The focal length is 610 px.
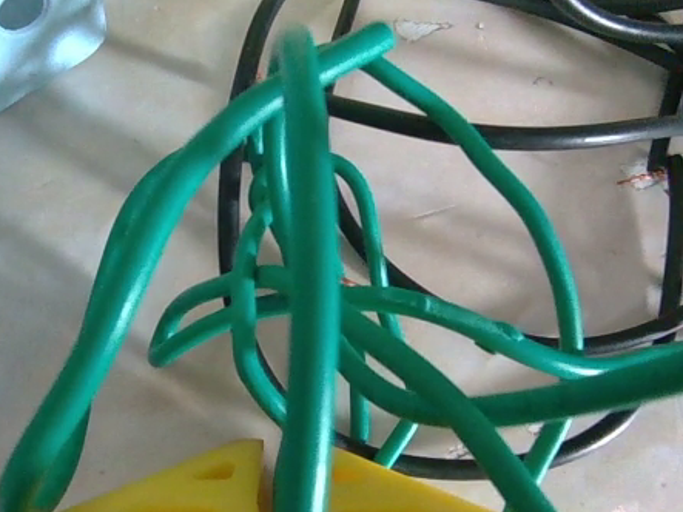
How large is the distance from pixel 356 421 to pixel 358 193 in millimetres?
38

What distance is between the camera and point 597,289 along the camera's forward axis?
11.9cm

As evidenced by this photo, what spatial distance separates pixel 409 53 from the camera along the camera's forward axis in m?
0.128

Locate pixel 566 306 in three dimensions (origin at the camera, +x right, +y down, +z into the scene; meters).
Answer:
(0.036, 0.008, 0.103)

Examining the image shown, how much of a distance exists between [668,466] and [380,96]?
8.4 cm

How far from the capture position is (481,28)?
0.438 feet

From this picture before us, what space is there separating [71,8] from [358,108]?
0.165ft

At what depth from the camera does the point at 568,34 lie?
13.8cm

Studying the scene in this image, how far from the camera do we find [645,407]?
0.113 metres

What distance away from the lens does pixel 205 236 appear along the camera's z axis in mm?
106

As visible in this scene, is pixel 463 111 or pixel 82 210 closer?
pixel 82 210

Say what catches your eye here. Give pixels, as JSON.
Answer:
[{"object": "black cable", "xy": [529, 131]}, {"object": "green cable", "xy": [306, 262]}]

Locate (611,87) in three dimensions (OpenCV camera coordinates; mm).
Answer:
(57, -36, 135)

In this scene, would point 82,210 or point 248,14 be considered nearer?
point 82,210

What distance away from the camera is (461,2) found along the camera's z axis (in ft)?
0.443

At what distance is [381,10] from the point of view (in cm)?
13.0

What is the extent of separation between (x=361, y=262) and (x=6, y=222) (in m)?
0.063

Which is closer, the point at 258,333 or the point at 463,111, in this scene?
the point at 258,333
